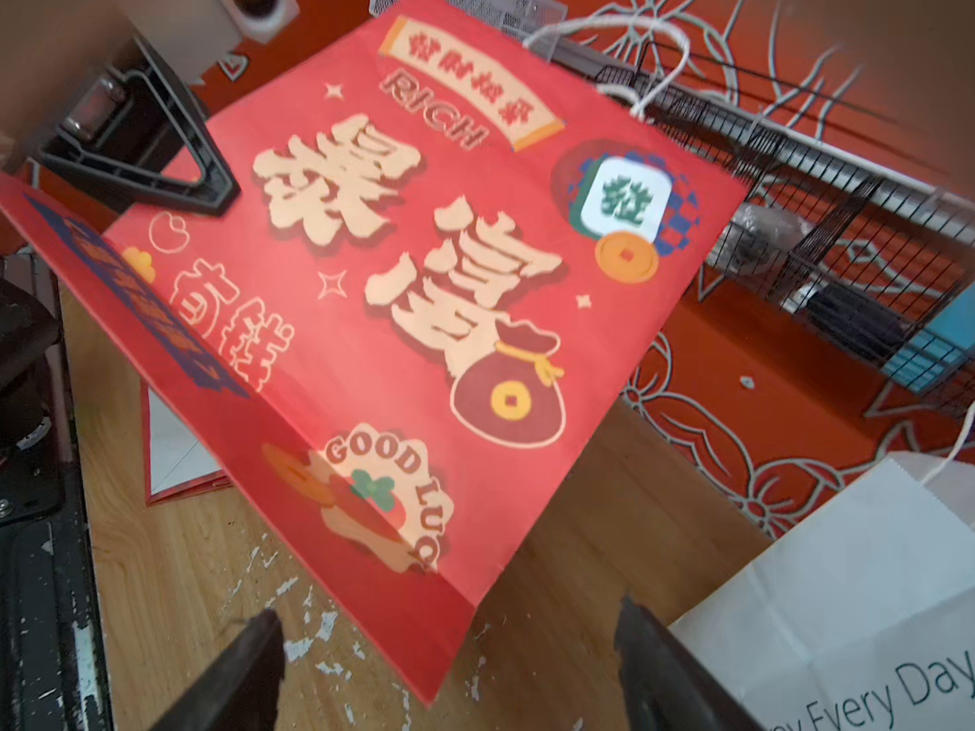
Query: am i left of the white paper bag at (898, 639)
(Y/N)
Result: Y
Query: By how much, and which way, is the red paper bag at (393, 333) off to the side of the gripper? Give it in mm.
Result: left by 25
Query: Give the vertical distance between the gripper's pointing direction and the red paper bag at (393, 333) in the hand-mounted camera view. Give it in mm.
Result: up by 25
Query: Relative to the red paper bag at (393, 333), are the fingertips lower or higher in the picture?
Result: lower
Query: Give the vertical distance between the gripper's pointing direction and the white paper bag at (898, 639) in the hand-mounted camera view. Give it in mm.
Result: down by 176
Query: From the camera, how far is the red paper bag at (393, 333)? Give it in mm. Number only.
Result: 175
